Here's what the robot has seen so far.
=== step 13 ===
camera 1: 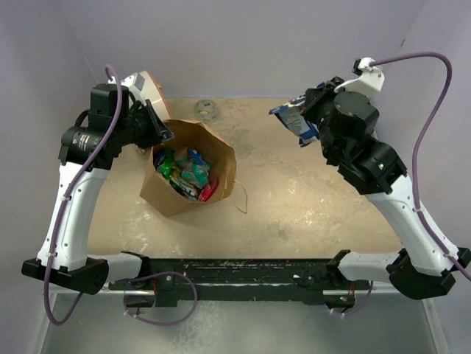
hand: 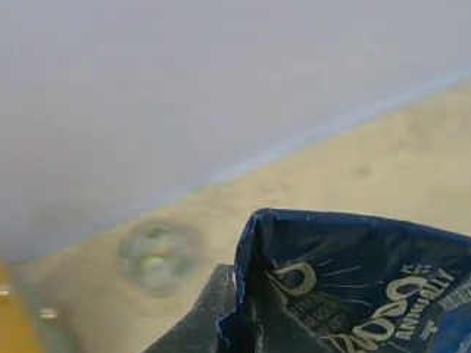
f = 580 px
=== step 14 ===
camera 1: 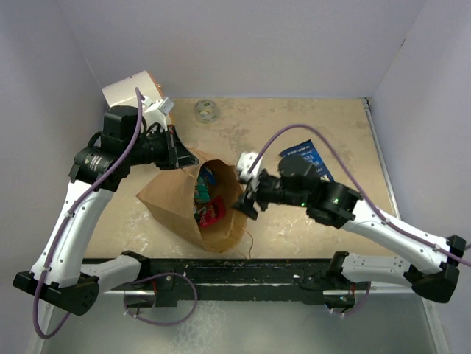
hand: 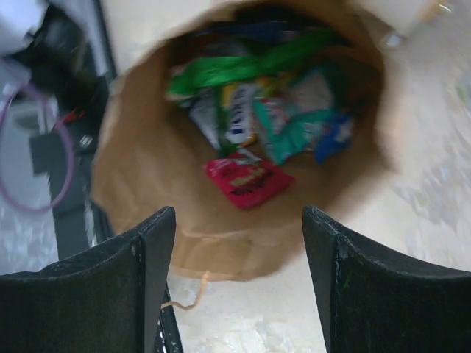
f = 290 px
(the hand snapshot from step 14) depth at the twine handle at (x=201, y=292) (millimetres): 394
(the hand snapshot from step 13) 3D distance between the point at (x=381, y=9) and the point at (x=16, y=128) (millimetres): 451
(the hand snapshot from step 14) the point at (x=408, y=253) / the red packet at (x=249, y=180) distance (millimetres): 264
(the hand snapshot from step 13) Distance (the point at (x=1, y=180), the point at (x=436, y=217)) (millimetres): 557
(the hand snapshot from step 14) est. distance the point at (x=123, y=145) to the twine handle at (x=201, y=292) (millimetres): 220
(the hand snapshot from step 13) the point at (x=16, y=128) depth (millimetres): 717
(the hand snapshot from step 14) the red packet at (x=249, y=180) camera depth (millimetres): 382
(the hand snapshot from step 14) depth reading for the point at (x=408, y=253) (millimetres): 424
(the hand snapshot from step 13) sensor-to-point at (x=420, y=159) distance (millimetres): 669
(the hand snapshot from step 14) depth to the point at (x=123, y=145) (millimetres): 312
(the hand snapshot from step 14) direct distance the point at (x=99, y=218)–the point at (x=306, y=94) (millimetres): 340
